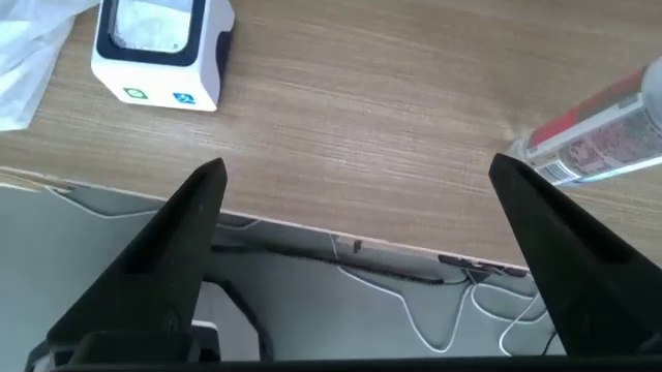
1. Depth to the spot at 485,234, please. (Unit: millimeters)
About 317 mm
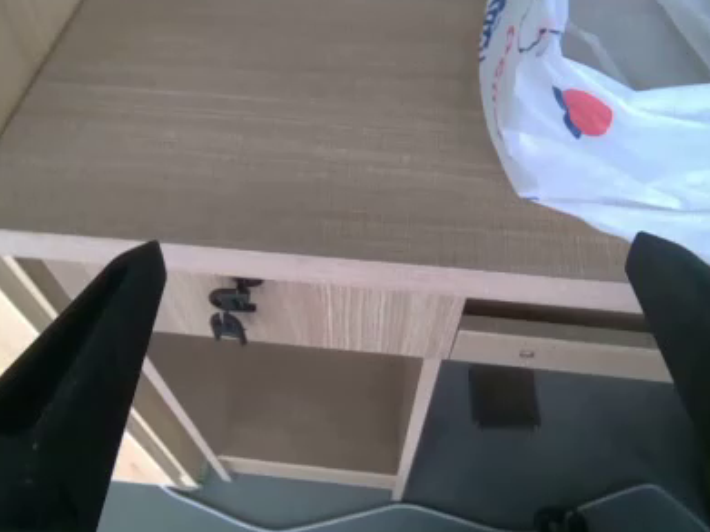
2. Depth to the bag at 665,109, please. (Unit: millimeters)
About 269 mm
